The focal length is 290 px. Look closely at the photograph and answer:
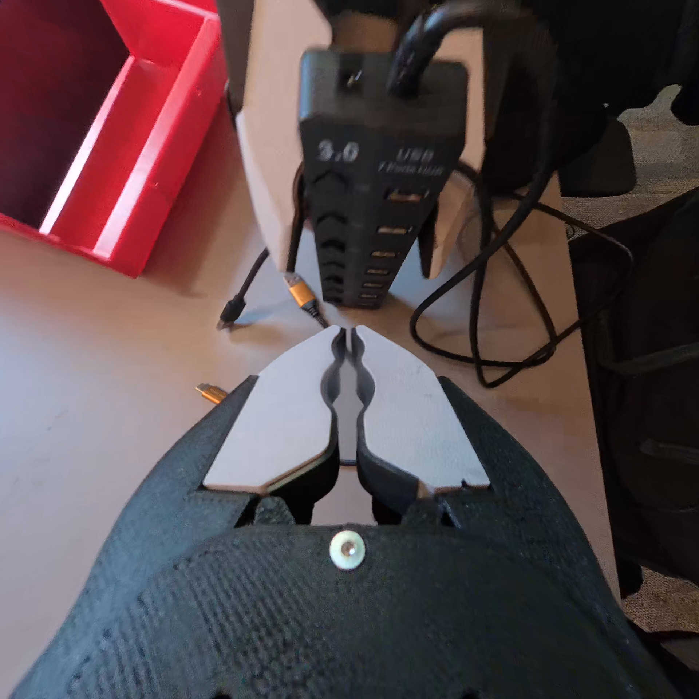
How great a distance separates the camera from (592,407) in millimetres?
247

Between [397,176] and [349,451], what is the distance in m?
0.19

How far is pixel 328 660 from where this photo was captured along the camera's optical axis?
3.9 cm

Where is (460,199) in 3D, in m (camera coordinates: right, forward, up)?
(0.046, 0.122, 0.062)

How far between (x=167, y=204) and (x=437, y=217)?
204 mm

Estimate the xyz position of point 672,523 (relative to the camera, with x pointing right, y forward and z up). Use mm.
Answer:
(239, 217, -129)

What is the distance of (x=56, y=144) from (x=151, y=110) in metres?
0.08

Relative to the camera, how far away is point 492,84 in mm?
113

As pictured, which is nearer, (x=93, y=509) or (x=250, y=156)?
(x=250, y=156)

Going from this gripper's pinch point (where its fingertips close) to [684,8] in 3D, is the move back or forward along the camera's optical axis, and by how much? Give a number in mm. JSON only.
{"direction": "forward", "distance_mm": 56}

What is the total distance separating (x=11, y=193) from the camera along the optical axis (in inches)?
8.30

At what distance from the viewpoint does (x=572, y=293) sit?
0.831 ft

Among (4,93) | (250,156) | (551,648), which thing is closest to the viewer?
(551,648)

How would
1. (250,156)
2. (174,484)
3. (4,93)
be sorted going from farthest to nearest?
1. (4,93)
2. (250,156)
3. (174,484)

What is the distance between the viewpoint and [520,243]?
0.26 meters

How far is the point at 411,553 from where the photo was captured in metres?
0.05

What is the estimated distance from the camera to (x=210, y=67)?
213mm

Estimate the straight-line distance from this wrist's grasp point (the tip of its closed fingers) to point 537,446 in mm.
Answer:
198

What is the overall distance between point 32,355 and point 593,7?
0.47m

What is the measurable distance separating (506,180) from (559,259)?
83 millimetres

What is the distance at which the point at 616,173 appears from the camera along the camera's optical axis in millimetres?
331

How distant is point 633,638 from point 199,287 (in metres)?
0.27

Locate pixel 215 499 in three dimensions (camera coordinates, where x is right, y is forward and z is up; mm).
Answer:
(-28, 61, -31)

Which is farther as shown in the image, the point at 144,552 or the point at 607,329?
the point at 607,329

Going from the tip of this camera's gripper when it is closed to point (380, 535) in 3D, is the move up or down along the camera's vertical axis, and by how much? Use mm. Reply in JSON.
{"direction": "down", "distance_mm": 42}

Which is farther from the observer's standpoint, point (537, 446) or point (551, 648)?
point (537, 446)

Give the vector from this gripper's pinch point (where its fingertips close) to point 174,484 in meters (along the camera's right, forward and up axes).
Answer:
(-0.037, -0.081, -0.038)
